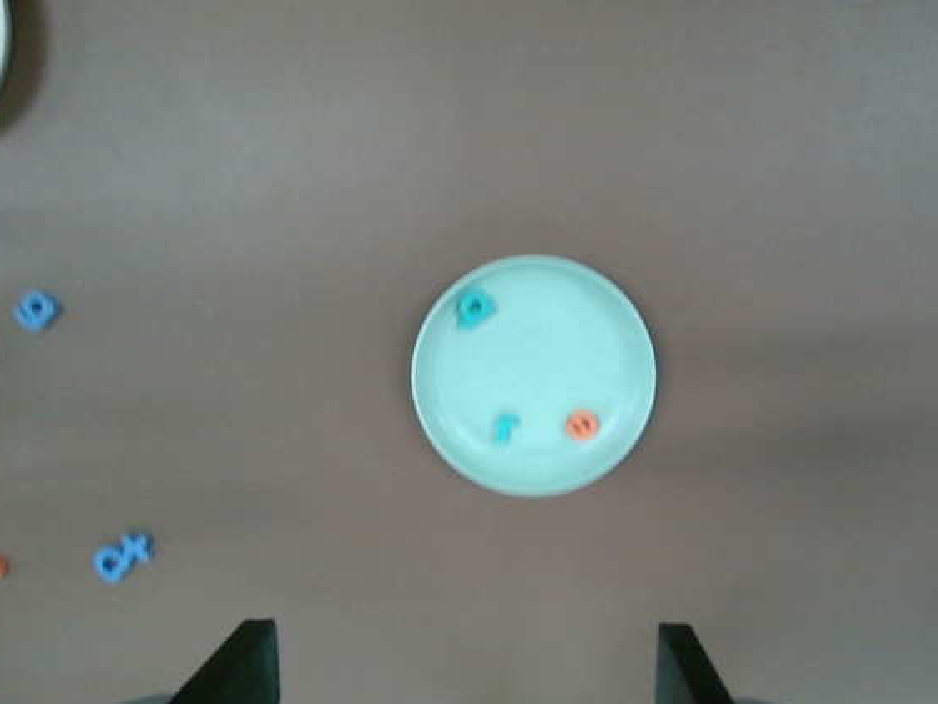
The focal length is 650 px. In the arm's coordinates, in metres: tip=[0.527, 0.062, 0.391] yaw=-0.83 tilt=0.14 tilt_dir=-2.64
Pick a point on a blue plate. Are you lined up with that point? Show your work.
Blue plate: at (533, 359)
Going straight down, the gripper lands at: (514, 357)
Gap right in the image ≈ 0.015 m
Gap up in the image ≈ -0.003 m
Image right, in the arm's axes = (cos(yaw), sin(yaw)) = (cos(-0.83), sin(-0.83)) = (0.675, -0.738)
Image up, in the arm's axes = (-sin(yaw), cos(yaw)) = (0.738, 0.675)
Move = gap right × image right + gap up × image up = 0.015 × (0.675, -0.738) + (-0.003) × (0.738, 0.675) = (0.008, -0.013) m
Target = tip + move = (0.527, 0.062) + (0.008, -0.013) = (0.535, 0.049) m
Distance to move = √(0.008² + (-0.013)²) = 0.015 m
Lined up (within 0.02 m)? 0.015 < 0.02, so yes
